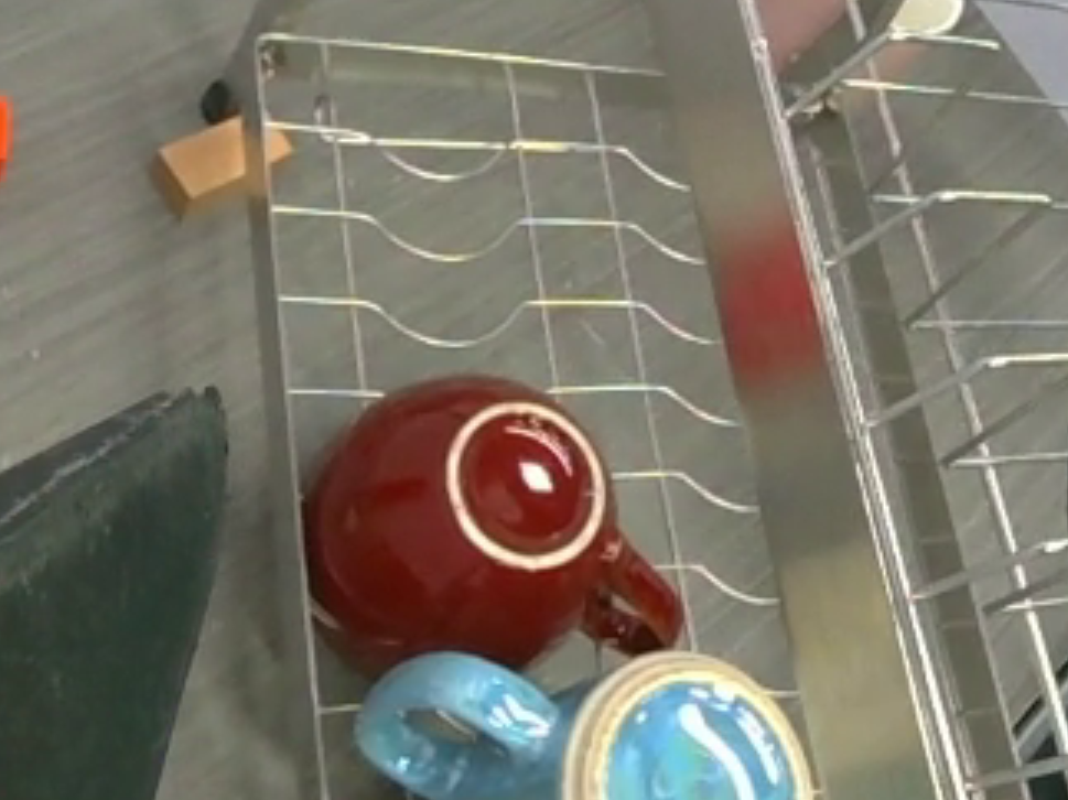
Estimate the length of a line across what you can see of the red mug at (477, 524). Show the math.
Physical size ≈ 10.6 cm
Opposite edges: (304, 546), (613, 507)
Apparent size = √((613 - 304)² + (546 - 507)²) = 311 px
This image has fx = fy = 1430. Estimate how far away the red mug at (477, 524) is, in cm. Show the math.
Distance = focal length · physical size / apparent size = 1430 · 10.6 / 311 = 48.7 cm
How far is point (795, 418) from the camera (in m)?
0.240
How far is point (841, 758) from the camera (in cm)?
22.6
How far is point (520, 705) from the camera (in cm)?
41.4
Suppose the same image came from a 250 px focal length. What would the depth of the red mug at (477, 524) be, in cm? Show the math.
Distance = focal length · physical size / apparent size = 250 · 10.6 / 311 = 8.5 cm
